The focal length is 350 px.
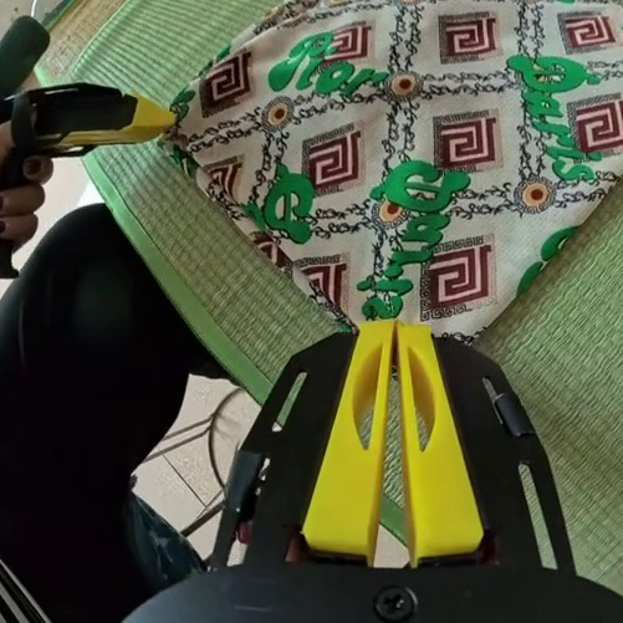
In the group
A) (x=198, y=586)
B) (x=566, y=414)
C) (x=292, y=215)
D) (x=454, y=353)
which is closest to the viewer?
(x=198, y=586)

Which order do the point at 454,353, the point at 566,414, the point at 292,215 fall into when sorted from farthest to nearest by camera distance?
the point at 292,215 > the point at 566,414 > the point at 454,353

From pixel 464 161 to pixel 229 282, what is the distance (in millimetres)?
167

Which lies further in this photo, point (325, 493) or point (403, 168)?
point (403, 168)

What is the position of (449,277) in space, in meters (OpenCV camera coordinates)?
(0.076, -0.019, 0.182)

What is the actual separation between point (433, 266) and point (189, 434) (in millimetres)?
1247

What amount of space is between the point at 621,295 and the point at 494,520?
7.13 inches

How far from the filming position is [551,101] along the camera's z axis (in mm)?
160

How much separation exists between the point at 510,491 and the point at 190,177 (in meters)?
0.269

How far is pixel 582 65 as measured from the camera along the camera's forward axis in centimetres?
15.0

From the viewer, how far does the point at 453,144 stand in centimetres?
18.3

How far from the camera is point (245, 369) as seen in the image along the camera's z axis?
0.743 feet

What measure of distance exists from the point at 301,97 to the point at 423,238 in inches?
4.92

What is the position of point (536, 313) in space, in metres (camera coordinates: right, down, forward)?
(0.125, 0.000, 0.167)

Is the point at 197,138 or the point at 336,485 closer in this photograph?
the point at 336,485

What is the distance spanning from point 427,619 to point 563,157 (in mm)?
228

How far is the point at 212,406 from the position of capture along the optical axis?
119.1cm

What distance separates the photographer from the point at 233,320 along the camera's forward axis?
232 millimetres

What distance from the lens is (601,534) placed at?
0.140 m

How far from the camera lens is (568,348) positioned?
0.159 meters

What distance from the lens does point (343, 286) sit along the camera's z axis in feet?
0.665

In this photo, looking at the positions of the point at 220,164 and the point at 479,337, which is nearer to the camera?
the point at 479,337

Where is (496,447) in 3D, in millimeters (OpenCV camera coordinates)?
(41, 31, 67)
